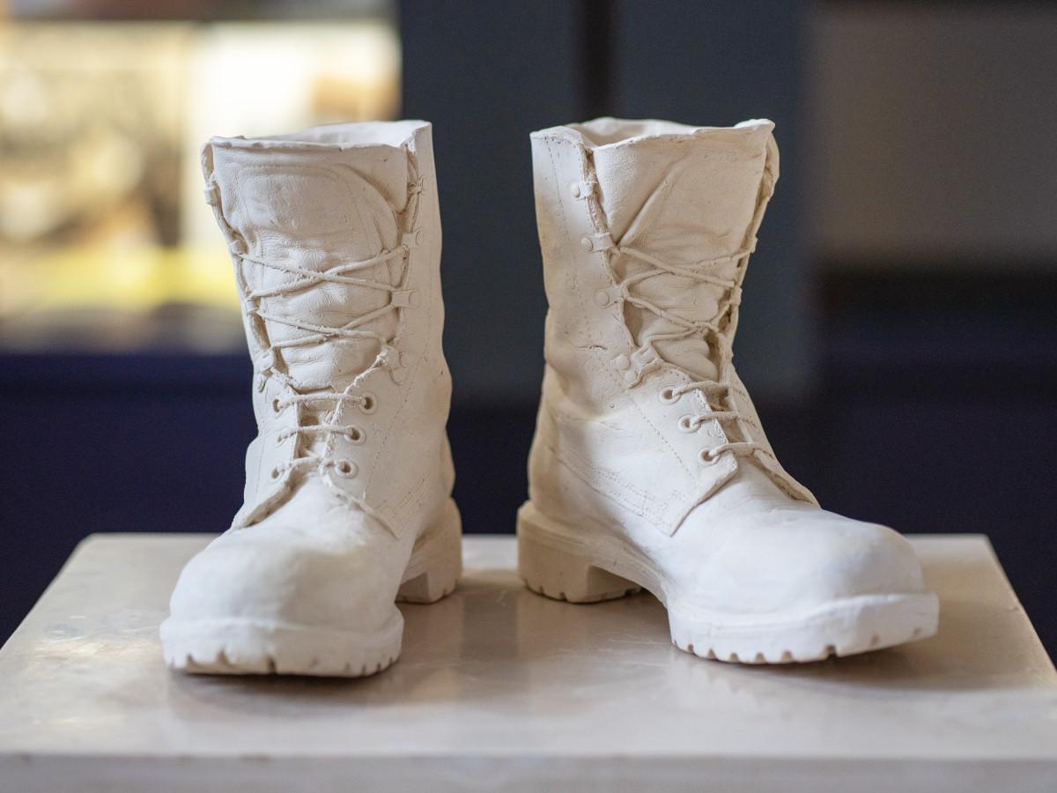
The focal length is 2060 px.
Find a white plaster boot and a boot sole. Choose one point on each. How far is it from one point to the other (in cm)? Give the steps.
White plaster boot: at (331, 409), depth ≈ 101.0 cm
Boot sole: at (714, 629), depth ≈ 96.3 cm
Difference across the image ≈ 21.0 cm
Depth difference = 101.0 - 96.3 = 4.7 cm
Straight-line distance = √(difference across the image² + depth difference²) = √(21.0² + 4.7²) = 21.5 cm
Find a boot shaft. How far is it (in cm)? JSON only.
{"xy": [646, 312], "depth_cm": 104.3}
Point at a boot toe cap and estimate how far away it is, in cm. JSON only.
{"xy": [815, 560], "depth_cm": 92.3}
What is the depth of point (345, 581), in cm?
92.0
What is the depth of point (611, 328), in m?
1.04
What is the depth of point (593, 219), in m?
1.03
